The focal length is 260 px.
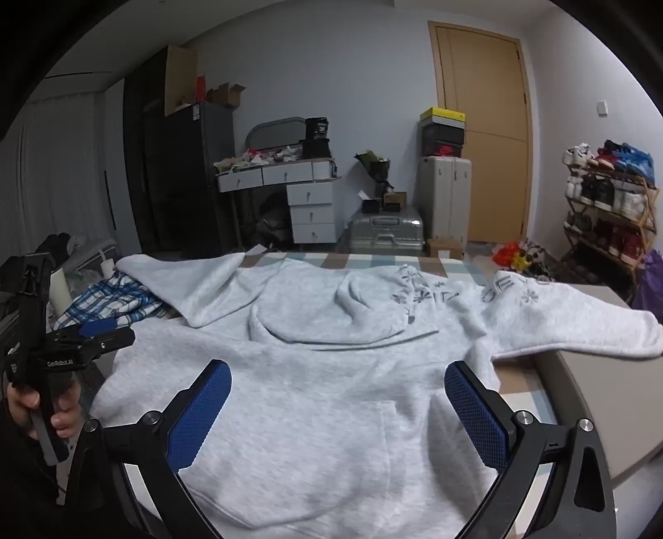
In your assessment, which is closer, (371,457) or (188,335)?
(371,457)

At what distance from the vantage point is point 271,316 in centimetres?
45.0

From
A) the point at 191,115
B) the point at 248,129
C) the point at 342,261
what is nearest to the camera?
the point at 342,261

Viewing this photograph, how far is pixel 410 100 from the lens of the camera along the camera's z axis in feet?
5.569

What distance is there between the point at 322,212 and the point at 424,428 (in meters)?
1.766

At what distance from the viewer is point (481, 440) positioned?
73 millimetres

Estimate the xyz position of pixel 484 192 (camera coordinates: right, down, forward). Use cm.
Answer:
(128.7, -83.0, 191.8)

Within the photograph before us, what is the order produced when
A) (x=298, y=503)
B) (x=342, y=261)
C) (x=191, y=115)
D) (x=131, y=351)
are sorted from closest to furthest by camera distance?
(x=298, y=503), (x=131, y=351), (x=342, y=261), (x=191, y=115)

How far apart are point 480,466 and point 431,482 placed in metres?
0.052

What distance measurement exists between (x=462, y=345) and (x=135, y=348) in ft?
1.826

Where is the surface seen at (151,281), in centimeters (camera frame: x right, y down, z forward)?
(-42.4, -1.0, 47.1)

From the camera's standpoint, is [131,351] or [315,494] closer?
[315,494]

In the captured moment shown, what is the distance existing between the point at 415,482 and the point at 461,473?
47mm

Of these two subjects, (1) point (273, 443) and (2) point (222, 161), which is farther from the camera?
(2) point (222, 161)

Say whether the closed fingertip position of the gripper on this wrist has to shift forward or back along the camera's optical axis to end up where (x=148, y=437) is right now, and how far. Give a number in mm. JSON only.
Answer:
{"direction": "back", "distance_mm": 74}

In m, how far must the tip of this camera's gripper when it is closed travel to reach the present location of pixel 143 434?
0.100

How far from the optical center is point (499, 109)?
60.33 inches

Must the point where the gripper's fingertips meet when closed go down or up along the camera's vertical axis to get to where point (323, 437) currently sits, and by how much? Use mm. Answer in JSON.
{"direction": "down", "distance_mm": 130}

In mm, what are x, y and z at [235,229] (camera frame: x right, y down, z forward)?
(-935, -517, 2166)

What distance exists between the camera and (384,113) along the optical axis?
1796mm

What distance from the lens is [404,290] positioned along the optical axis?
1.683 ft

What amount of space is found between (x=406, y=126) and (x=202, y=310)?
211.1 centimetres

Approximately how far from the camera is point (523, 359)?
34.1 centimetres

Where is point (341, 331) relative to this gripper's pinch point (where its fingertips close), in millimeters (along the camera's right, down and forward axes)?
(3, 37, 279)

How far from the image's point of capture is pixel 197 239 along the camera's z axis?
2078mm

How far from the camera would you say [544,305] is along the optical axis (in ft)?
1.140

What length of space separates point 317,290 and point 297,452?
0.346 metres
